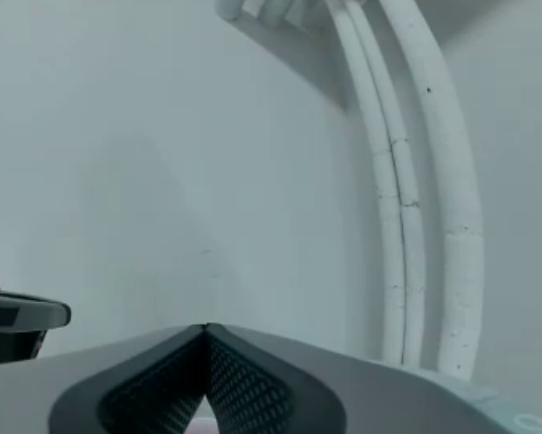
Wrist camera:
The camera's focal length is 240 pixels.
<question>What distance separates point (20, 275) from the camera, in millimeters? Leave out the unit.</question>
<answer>476</answer>
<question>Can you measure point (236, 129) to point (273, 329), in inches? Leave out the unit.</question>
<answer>28.0</answer>
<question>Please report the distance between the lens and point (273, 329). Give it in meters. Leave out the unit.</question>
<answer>0.807</answer>
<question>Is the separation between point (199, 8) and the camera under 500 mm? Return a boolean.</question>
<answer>false</answer>
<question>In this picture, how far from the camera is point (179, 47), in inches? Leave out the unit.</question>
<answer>30.5</answer>
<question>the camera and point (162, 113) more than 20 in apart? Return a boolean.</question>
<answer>true</answer>
